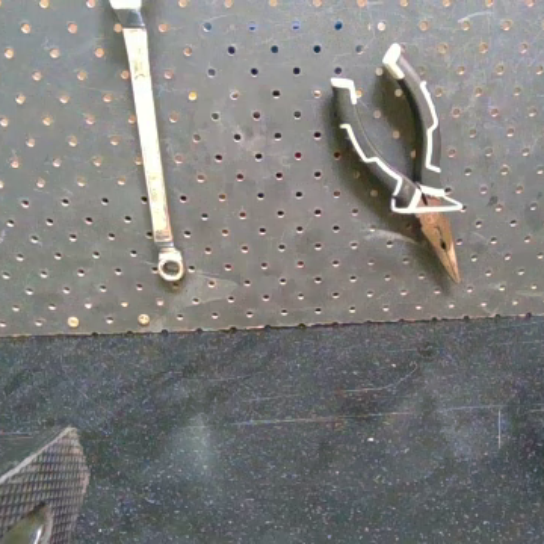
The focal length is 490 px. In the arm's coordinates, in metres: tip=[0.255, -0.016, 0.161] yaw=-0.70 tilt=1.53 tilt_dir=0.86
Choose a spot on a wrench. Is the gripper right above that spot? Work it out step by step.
Wrench: pixel (144, 136)
Going straight down, the gripper lands: below the image
Error right in the image ~ -0.119 m
Error up in the image ~ 0.239 m
Image right, in the arm's axes = (cos(yaw), sin(yaw)) = (cos(-0.70), sin(-0.70)) = (0.765, -0.644)
Image up, in the arm's axes = (-sin(yaw), cos(yaw)) = (0.644, 0.765)
Move = error right * image right + error up * image up = -0.119 * (0.765, -0.644) + 0.239 * (0.644, 0.765) = (0.063, 0.259) m
New position = tip + move = (0.255, -0.016) + (0.063, 0.259) = (0.318, 0.243) m
Distance to move = sqrt(0.063**2 + 0.259**2) = 0.267 m
Lined up (within 0.02 m)? 0.267 >= 0.02, so no
